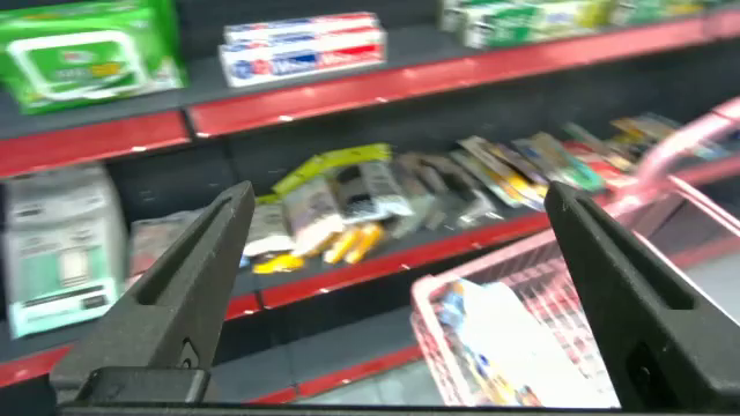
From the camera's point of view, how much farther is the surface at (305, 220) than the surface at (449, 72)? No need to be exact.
Around 279 millimeters deeper.
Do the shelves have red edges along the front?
Yes, they do.
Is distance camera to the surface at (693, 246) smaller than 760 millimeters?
no
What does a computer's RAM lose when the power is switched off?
The data stored in it.
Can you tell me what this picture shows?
A dark gripper with two fingers is facing store-like shelves with red edges, stocked with various packaged goods, with a pink basket-like cart holding some items at the right.
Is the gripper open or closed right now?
The gripper is open, with its two dark fingers spread wide apart.
